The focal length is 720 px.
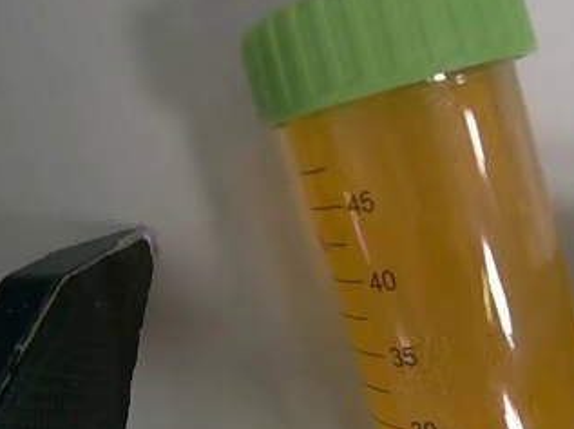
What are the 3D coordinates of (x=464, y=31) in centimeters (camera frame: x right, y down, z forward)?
(2.0, -2.0, 7.7)

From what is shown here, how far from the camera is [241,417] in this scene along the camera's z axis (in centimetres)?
10.7

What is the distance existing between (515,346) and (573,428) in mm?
13

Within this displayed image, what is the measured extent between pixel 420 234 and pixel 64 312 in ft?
0.128

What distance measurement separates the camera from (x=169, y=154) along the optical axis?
105 mm

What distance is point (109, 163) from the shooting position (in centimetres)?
10.6

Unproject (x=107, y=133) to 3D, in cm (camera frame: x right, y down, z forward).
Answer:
(-2.6, -1.2, 10.5)

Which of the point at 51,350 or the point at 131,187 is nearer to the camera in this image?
the point at 51,350

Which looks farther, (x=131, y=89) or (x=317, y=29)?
(x=131, y=89)

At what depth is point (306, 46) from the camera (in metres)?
0.080

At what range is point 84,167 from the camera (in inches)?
4.17

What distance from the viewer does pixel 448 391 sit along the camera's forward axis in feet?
0.279

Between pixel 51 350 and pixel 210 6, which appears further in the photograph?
pixel 210 6

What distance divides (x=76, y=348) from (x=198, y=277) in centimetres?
3.2

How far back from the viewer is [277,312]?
10.7 centimetres

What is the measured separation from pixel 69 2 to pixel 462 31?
58 mm

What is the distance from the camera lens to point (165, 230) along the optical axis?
106 mm

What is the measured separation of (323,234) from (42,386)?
37mm

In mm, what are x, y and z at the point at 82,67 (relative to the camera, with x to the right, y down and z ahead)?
(-29, -21, 105)

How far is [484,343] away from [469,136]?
24 millimetres

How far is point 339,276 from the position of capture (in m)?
0.090
